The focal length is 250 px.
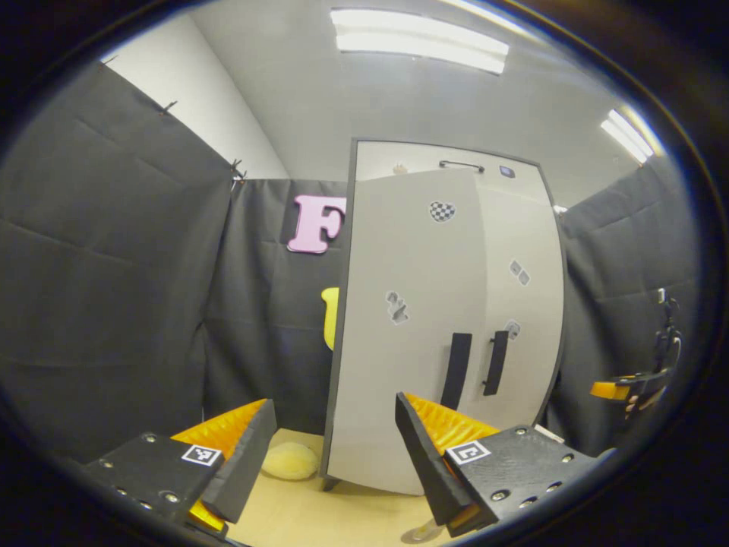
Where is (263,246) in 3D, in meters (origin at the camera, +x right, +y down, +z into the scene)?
(-0.479, -0.150, 1.084)

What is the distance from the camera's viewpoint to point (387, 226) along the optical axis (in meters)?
0.503

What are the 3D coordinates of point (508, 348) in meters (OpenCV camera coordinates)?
(0.314, 0.176, 0.432)

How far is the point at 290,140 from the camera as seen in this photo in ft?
7.552

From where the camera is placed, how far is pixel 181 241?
2.677ft

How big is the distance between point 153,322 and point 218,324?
327 millimetres

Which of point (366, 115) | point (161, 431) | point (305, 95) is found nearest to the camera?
point (161, 431)

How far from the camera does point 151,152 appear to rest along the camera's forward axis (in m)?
0.569

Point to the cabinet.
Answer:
(379,155)

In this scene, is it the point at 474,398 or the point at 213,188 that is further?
the point at 213,188

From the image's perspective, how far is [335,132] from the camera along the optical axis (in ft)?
7.218

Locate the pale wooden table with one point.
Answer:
(318, 516)

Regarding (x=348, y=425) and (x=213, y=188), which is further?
(x=213, y=188)

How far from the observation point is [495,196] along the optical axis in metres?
0.505

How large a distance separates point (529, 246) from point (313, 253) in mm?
893

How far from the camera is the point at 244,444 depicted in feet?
0.245

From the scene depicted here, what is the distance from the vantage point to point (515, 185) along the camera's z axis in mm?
530

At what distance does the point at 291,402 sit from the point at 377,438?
0.665 meters

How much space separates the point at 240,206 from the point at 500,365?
134.6 cm
